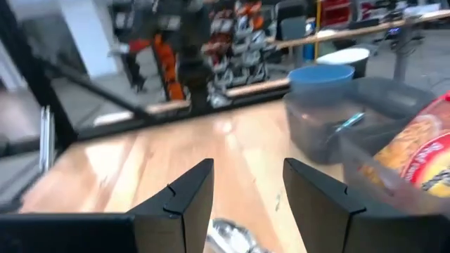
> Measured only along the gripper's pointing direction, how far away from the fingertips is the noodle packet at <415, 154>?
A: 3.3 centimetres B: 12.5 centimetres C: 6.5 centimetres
B
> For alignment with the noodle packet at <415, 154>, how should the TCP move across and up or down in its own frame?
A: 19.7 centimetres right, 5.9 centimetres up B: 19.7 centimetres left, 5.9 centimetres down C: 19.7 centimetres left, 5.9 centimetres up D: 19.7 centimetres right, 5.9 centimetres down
D
